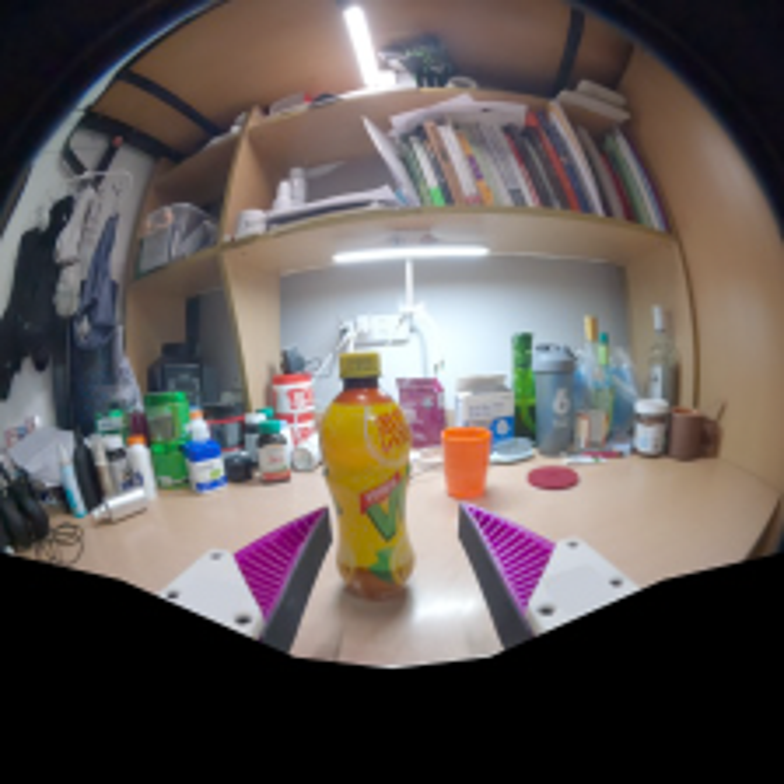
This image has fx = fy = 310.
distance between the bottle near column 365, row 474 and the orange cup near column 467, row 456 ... 24.6 cm
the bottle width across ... 5.7 cm
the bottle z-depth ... 19.8 cm
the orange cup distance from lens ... 40.9 cm
